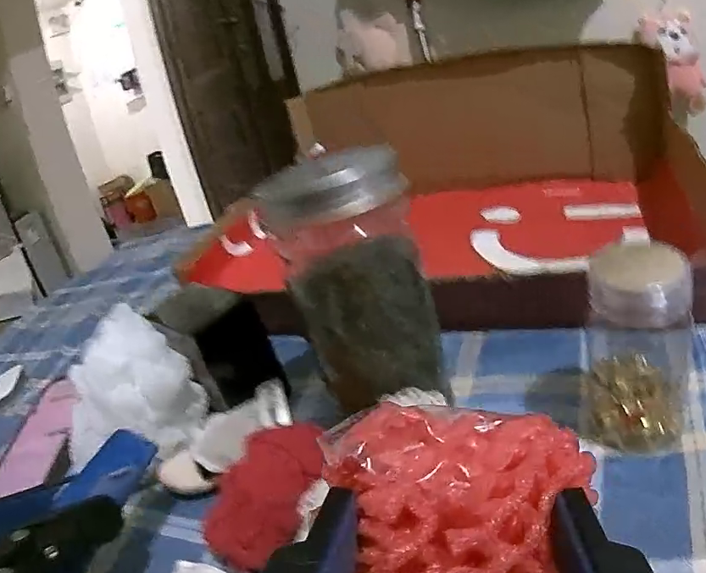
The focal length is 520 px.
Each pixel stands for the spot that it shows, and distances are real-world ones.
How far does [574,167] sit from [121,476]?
0.46m

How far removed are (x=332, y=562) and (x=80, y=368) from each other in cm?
23.3

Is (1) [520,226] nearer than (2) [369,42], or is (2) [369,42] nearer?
(1) [520,226]

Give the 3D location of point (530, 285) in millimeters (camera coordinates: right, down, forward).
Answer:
(91, -2, 260)

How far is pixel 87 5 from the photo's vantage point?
4248mm

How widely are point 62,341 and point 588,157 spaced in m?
0.57

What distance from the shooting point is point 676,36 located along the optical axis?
0.93 meters

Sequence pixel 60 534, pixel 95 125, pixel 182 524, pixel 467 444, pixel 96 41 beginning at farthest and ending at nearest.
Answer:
pixel 95 125
pixel 96 41
pixel 182 524
pixel 60 534
pixel 467 444

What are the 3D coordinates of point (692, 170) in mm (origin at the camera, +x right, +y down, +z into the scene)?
(224, -89, 298)

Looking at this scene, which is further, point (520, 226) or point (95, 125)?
point (95, 125)

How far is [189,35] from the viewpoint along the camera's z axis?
1.33m

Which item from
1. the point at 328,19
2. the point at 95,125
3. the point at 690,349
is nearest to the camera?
the point at 690,349

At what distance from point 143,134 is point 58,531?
17.128 feet

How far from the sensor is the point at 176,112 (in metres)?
1.74

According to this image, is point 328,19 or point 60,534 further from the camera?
point 328,19

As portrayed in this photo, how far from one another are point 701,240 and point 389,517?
27.7 cm

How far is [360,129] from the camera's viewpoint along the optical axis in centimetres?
53.6

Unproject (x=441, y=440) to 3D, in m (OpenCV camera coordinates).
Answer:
(0.020, 0.036, 0.117)

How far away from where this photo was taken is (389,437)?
0.394 feet

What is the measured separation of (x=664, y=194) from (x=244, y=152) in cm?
112.5

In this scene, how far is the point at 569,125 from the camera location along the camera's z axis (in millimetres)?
452

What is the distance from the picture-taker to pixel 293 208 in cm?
18.3

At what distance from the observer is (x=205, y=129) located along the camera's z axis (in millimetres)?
1529
